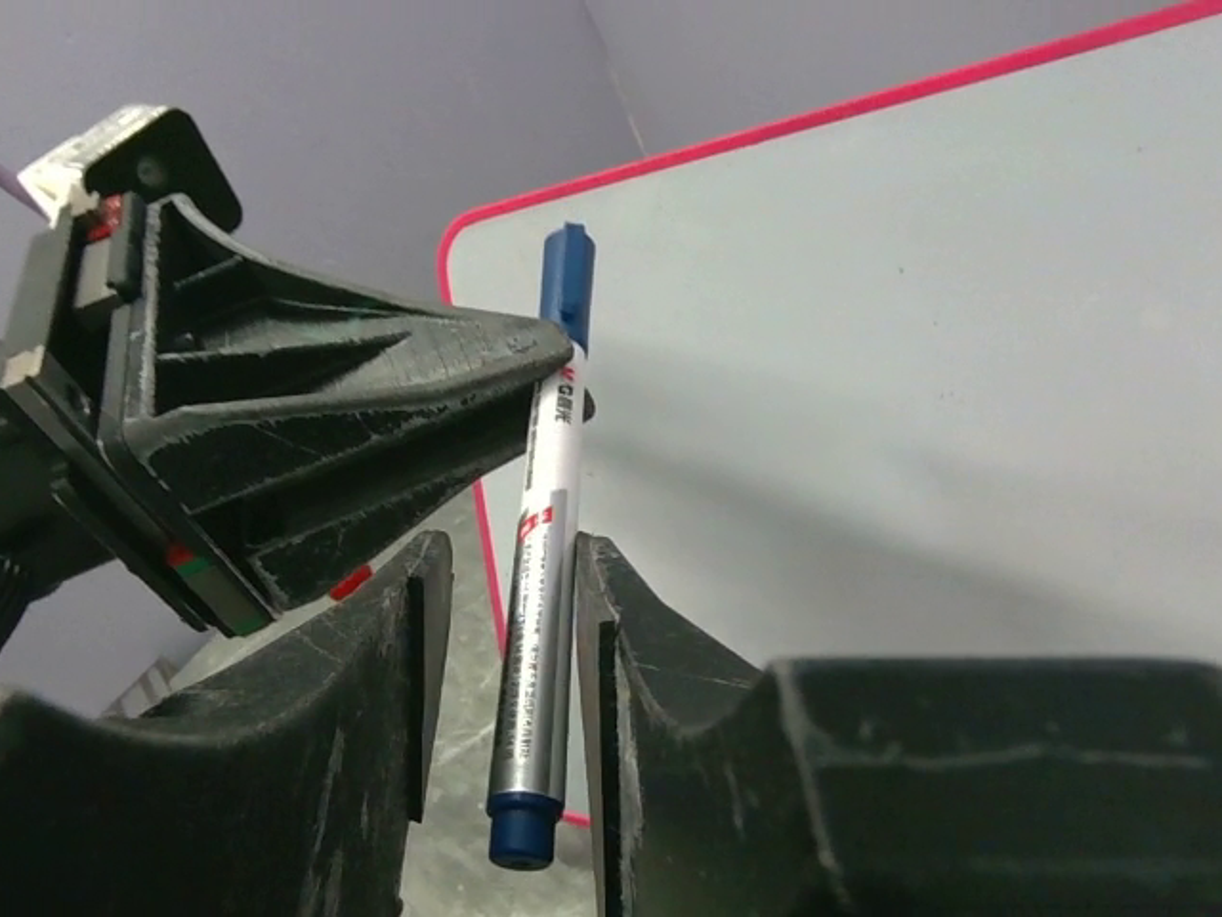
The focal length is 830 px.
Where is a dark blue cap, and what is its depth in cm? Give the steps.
Location: (526, 812)
Opposite edges: (525, 793), (525, 870)
Apparent size = 870 - 793 = 77 px
Physical size ≈ 1.0 cm
Depth = focal length × physical size / apparent size = 830 × 1.0 / 77 = 10.8 cm
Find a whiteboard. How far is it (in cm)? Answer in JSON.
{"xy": [965, 377], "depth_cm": 27.3}
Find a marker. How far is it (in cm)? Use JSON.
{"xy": [531, 717], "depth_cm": 12.0}
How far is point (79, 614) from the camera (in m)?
0.68
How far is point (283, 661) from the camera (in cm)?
8.3
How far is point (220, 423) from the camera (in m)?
0.15
